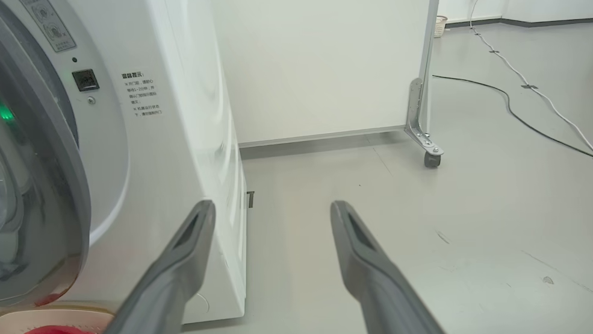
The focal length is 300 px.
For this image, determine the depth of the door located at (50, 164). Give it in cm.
About 20.5 cm
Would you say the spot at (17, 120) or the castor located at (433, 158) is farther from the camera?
The castor located at (433, 158)
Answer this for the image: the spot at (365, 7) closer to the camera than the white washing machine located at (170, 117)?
No
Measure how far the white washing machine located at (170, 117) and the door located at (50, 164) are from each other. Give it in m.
About 0.120 m
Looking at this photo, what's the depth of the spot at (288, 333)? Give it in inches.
About 19.4 in
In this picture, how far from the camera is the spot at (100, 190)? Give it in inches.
About 13.5 in
